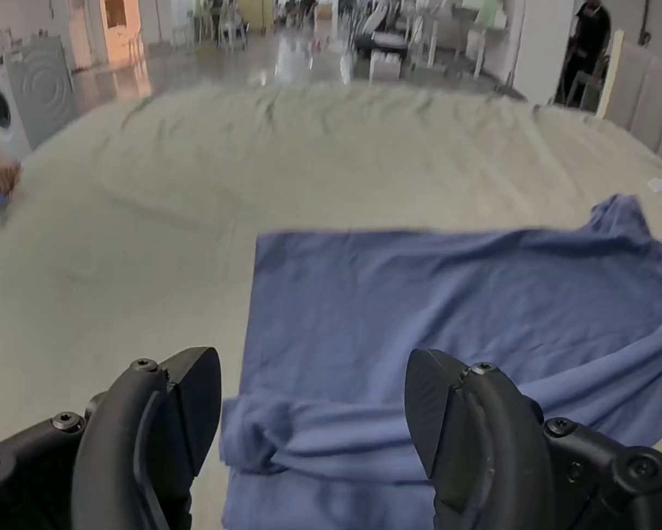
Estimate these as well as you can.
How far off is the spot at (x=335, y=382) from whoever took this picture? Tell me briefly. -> Around 23.3 cm.
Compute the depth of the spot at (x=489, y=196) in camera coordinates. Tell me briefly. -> Depth: 41.9 cm.
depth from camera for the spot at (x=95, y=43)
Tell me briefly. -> 407.6 cm.
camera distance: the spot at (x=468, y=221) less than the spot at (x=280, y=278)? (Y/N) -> N
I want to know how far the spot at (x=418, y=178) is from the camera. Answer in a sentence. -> It's 44.6 cm away.
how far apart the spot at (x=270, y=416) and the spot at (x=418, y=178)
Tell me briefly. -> roughly 37.9 cm
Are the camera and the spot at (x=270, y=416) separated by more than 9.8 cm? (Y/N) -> Y
